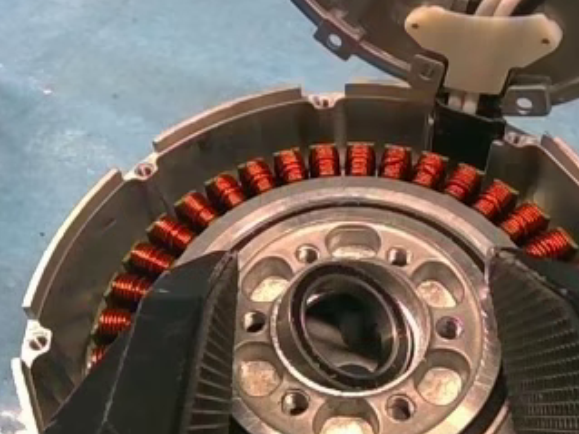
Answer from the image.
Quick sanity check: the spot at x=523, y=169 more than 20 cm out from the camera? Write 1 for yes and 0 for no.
0
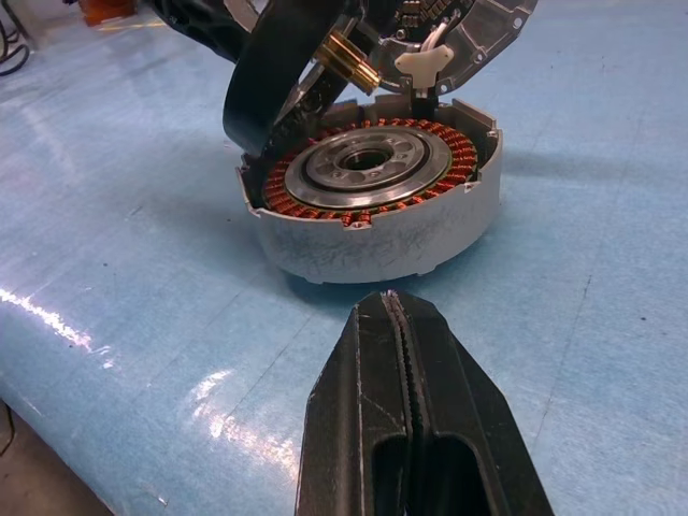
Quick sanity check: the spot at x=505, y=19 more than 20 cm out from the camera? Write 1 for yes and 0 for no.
0
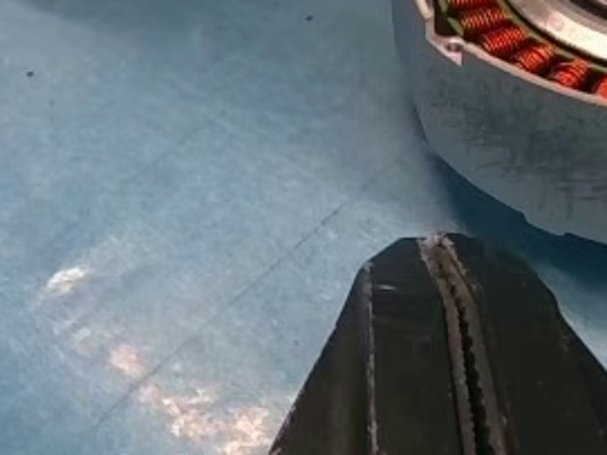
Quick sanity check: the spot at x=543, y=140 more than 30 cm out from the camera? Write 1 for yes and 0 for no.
0
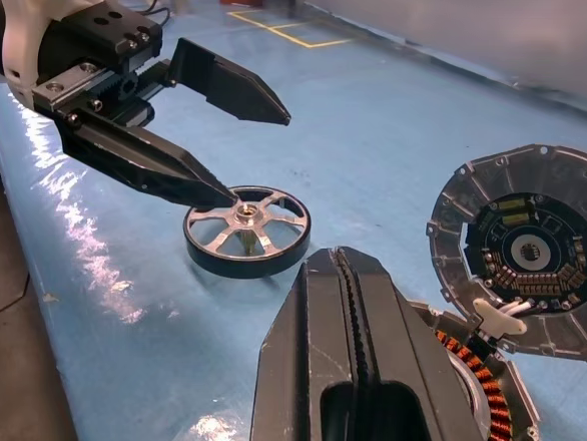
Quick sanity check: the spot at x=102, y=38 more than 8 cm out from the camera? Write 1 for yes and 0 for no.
1
